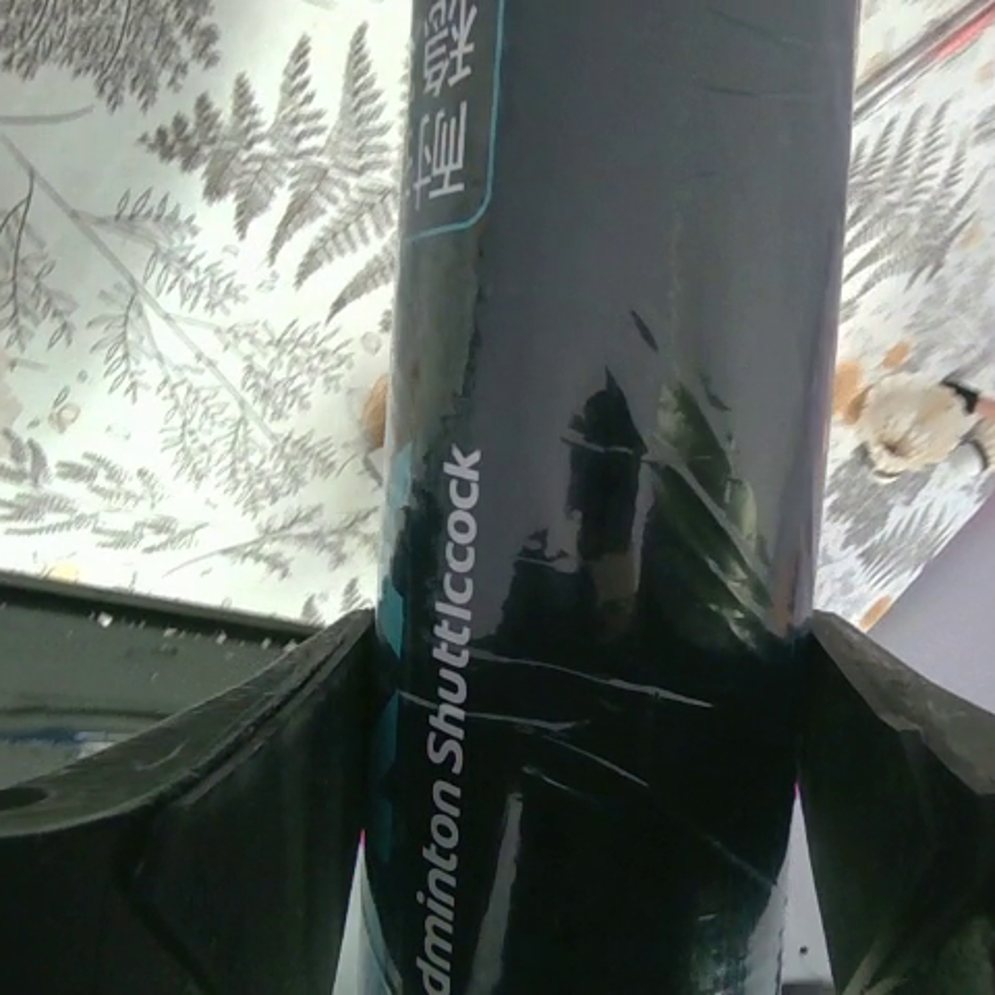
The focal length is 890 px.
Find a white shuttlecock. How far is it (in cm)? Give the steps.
Pixel: (915, 423)
Edge pixels: (863, 444), (960, 396)
Size in pixels = sqrt((960 - 863)^2 + (444 - 396)^2) = 108 px
Actual size ≈ 6.8 cm
Distance = focal length * actual size / size in pixels = 890 * 6.8 / 108 = 56.0 cm
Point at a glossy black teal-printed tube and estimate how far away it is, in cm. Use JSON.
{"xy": [629, 125], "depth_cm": 10.6}
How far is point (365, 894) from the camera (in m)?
0.120
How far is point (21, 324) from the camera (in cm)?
25.2
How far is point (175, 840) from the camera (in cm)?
6.9
